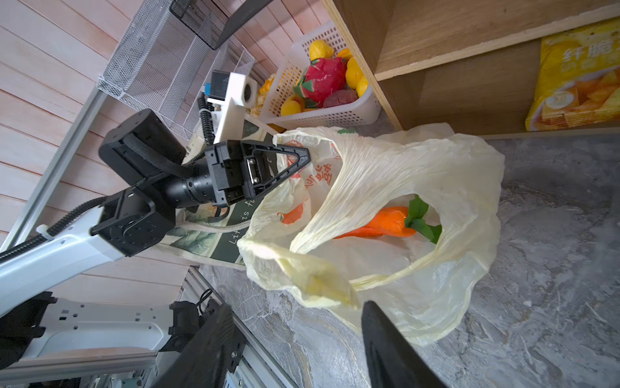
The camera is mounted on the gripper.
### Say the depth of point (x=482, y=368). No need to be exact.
0.24 m

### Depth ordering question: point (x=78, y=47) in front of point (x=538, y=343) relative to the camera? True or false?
False

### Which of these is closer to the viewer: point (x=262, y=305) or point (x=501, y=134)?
Point (x=501, y=134)

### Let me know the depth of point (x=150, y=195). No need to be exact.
0.26 m

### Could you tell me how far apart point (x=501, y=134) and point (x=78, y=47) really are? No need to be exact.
0.91 m

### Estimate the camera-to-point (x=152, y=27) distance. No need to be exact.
0.56 m

